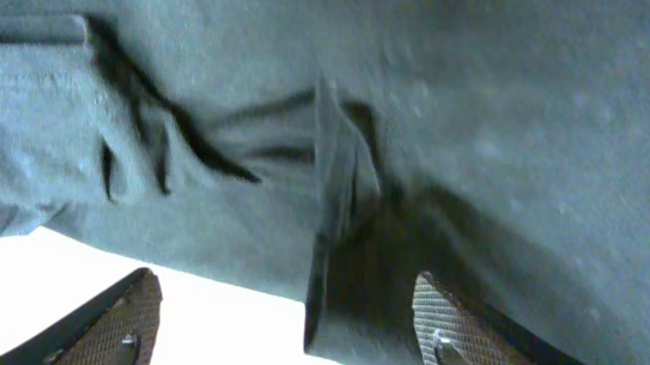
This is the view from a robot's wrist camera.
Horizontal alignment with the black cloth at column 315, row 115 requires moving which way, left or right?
Right
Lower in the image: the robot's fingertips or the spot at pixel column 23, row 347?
The spot at pixel column 23, row 347
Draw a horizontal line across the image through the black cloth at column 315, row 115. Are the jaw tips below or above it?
Below
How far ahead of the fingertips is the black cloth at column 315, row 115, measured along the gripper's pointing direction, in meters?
0.063 m
